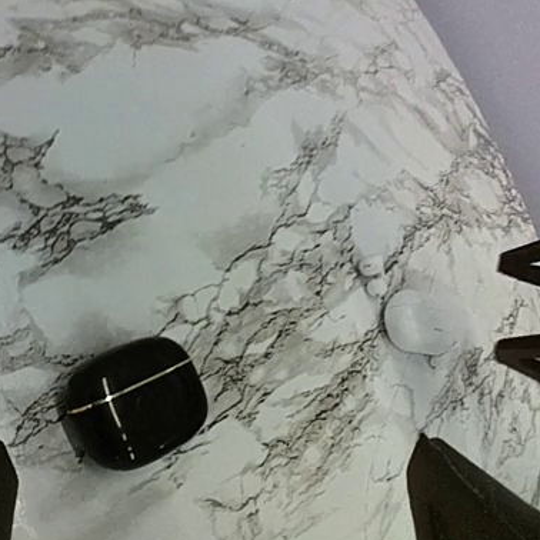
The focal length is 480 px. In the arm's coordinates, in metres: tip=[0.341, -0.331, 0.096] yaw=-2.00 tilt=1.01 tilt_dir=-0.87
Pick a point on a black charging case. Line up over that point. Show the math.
Black charging case: pixel (136, 402)
Going straight down, the gripper lands at: (83, 457)
Error right in the picture: about 0.014 m
Error up in the picture: about 0.021 m
Picture right, in the arm's axes = (cos(yaw), sin(yaw)) = (cos(-2.00), sin(-2.00)) = (-0.416, -0.909)
Picture up, in the arm's axes = (-sin(yaw), cos(yaw)) = (0.909, -0.416)
Move = error right * picture right + error up * picture up = 0.014 * (-0.416, -0.909) + 0.021 * (0.909, -0.416) = (0.013, -0.021) m
Target = tip + move = (0.341, -0.331) + (0.013, -0.021) = (0.354, -0.352) m
Distance to move = sqrt(0.013^2 + (-0.021)^2) = 0.025 m
Lined up to begin with (within 0.02 m)? 0.025 >= 0.02, so no
